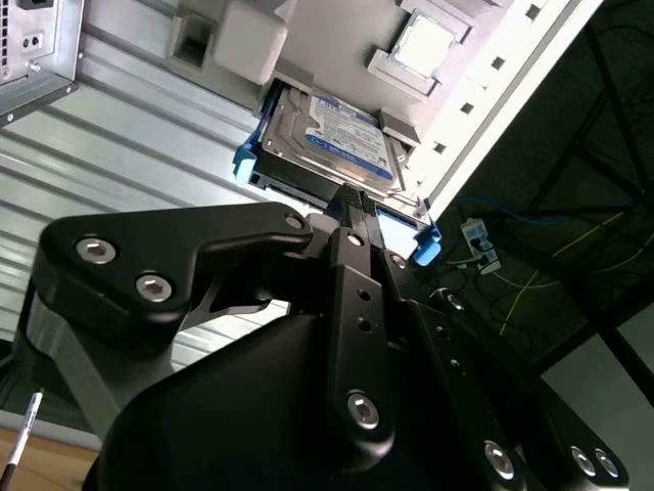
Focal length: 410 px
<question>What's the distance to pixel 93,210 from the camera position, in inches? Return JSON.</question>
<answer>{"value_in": 15.7}</answer>
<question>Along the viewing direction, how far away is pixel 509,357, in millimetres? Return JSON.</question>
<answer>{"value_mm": 106}</answer>
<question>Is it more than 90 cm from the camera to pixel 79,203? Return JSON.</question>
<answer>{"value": false}</answer>
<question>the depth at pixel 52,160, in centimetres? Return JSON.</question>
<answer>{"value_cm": 36.8}</answer>
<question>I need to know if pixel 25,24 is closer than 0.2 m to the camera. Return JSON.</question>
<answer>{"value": false}</answer>
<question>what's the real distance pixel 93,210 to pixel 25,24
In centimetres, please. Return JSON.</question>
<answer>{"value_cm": 17.9}</answer>
